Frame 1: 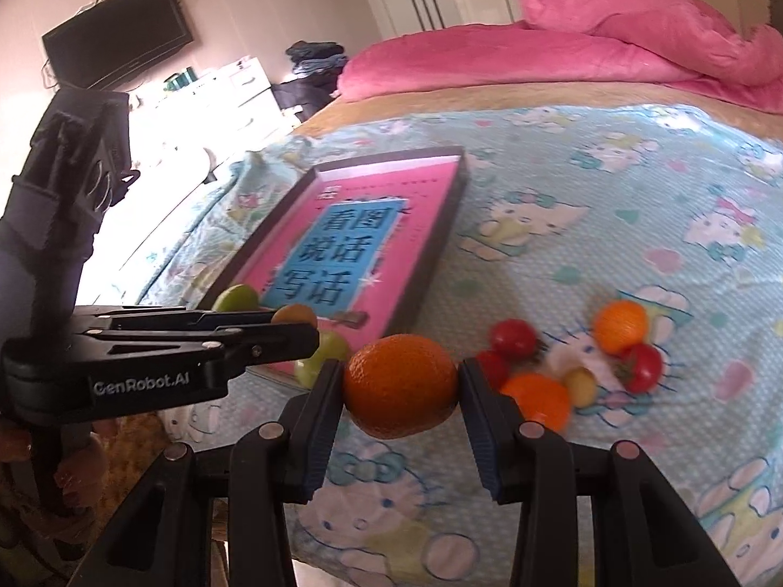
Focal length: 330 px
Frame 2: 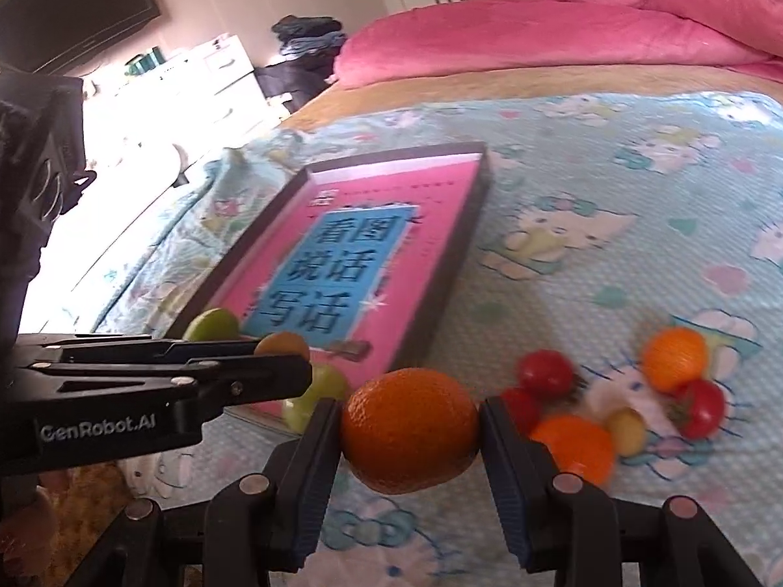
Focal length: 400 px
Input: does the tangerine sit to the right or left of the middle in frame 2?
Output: right
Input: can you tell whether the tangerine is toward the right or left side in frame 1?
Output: right
